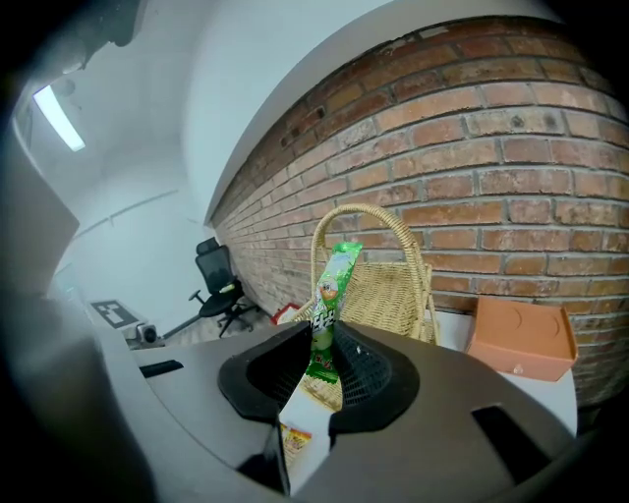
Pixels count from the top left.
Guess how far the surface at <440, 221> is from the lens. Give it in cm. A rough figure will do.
28 centimeters
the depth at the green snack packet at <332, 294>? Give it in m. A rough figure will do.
0.11 meters
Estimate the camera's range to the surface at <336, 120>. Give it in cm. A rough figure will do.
33 centimeters
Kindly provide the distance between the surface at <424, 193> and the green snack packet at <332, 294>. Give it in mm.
320 millimeters
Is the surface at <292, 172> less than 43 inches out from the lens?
Yes
